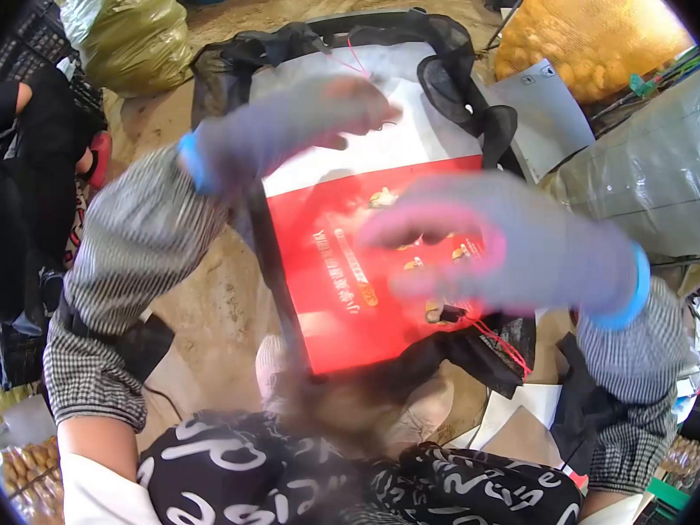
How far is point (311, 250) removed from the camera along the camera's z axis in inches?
10.15

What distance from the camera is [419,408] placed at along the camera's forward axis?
476 mm

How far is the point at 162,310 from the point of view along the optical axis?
0.54 m

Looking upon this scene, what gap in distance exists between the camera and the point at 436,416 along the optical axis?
0.49m

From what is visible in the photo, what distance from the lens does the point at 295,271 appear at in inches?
9.35

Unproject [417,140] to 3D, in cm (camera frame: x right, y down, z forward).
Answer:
(8.6, -15.7, 31.4)

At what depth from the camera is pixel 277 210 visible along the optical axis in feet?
0.91

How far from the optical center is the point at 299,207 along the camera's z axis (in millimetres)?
282

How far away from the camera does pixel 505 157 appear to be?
0.948 ft

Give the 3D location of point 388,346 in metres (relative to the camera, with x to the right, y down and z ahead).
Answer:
(0.031, 0.068, 0.208)

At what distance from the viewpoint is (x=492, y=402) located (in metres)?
0.52

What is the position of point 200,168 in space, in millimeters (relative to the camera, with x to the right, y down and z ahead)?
(-86, -54, 131)

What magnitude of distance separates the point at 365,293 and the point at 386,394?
340 millimetres
